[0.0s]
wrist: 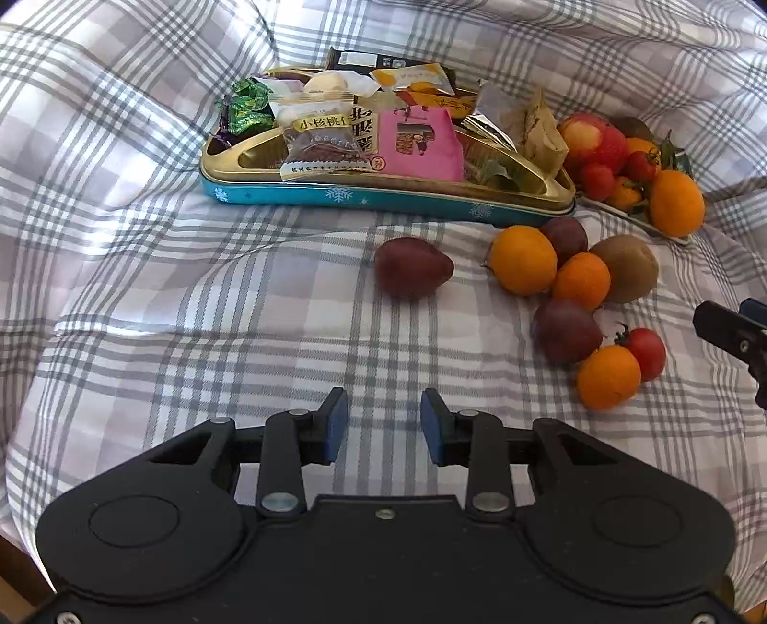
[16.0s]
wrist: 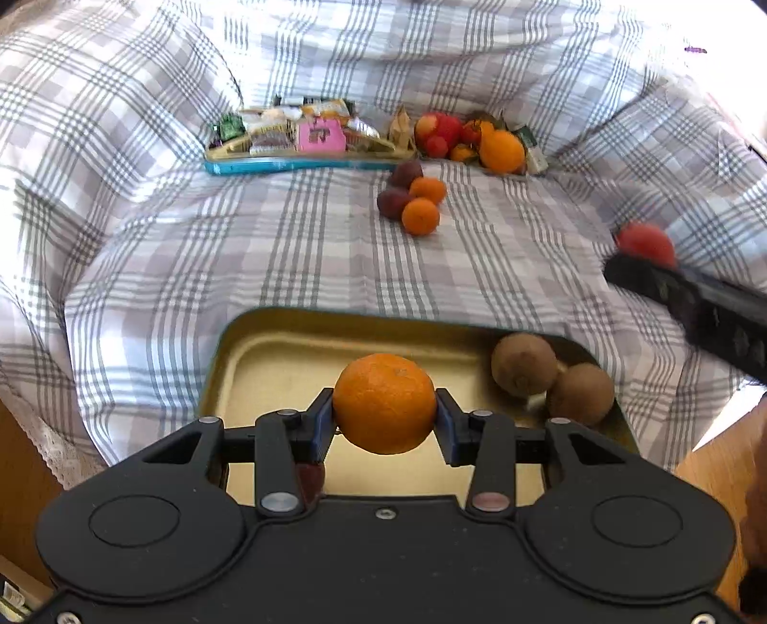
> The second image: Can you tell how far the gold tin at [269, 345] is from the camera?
The camera sees the gold tin at [269, 345] at a depth of 25.9 cm.
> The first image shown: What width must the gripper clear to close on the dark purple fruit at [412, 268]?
A gripper closing on the dark purple fruit at [412, 268] needs an opening of about 4.5 cm.
